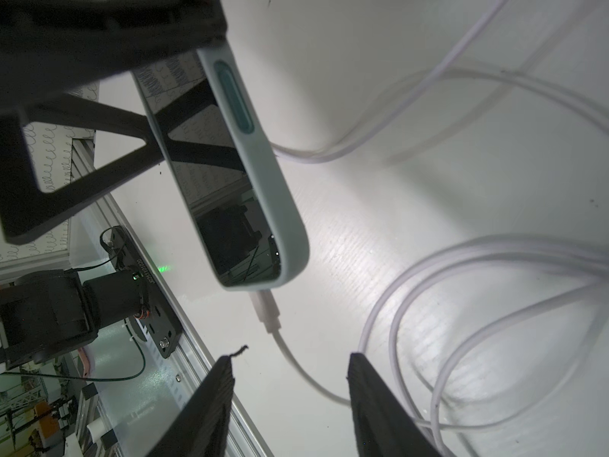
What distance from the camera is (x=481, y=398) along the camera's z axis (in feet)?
0.50

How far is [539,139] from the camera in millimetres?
123

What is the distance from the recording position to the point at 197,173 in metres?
0.12

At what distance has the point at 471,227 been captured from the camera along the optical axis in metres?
0.14

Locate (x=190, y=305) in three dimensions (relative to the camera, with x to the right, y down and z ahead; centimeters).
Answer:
(-14.2, 8.9, 31.1)

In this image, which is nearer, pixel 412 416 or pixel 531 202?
pixel 531 202

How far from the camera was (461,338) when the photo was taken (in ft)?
0.51

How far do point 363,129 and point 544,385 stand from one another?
0.16 metres

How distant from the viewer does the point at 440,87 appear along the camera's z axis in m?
0.14

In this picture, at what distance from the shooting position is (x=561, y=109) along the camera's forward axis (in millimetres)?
118

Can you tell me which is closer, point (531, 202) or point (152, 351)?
point (531, 202)

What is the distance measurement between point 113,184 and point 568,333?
226 mm

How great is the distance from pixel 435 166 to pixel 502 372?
0.360 ft

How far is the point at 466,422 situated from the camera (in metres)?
0.16

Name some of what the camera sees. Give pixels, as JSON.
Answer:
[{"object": "charging cable", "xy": [302, 376]}]

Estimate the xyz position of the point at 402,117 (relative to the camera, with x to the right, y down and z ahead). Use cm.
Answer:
(5.6, -6.0, 15.2)

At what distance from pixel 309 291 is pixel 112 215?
0.37m

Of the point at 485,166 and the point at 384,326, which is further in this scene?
the point at 384,326
